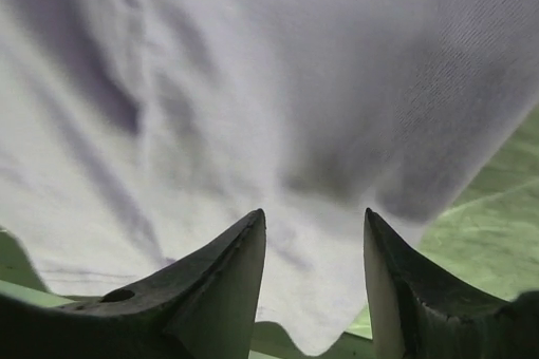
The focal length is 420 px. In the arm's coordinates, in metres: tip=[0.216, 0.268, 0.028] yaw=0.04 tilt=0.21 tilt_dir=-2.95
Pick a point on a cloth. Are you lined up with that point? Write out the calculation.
Cloth: pixel (190, 72)
Going straight down, the gripper lands at: (320, 191)
Gap right in the picture ~ -0.036 m
Gap up in the picture ~ 0.051 m
Picture right, in the arm's axes = (cos(yaw), sin(yaw)) = (cos(0.04), sin(0.04)) = (0.999, 0.040)
Picture up, in the arm's axes = (-sin(yaw), cos(yaw)) = (-0.040, 0.999)
Move = gap right * picture right + gap up * picture up = -0.036 * (0.999, 0.040) + 0.051 * (-0.040, 0.999) = (-0.038, 0.050) m
Goal = tip + move = (0.216, 0.268) + (-0.038, 0.050) = (0.178, 0.318) m
Distance to move = sqrt((-0.038)**2 + 0.050**2) = 0.063 m
Lined up (within 0.02 m)? 0.063 >= 0.02, so no
